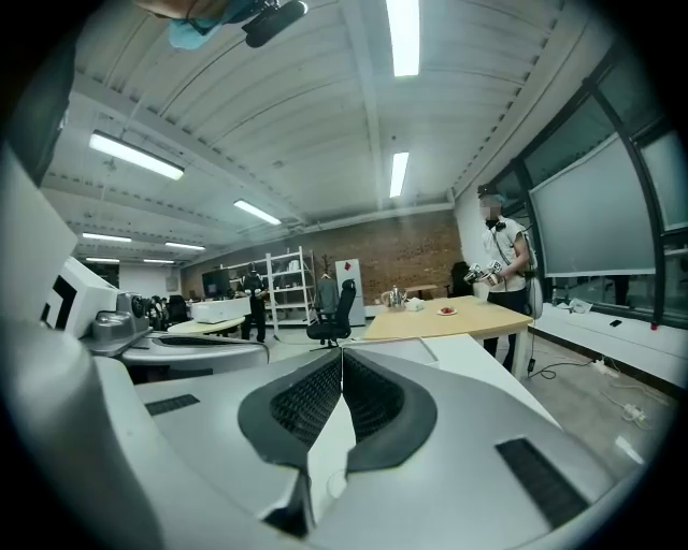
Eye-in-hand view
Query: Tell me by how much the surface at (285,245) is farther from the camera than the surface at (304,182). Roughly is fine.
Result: 1.9 m.
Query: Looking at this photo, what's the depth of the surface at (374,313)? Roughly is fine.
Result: 4.0 m.
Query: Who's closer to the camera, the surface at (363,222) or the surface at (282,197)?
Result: The surface at (282,197).
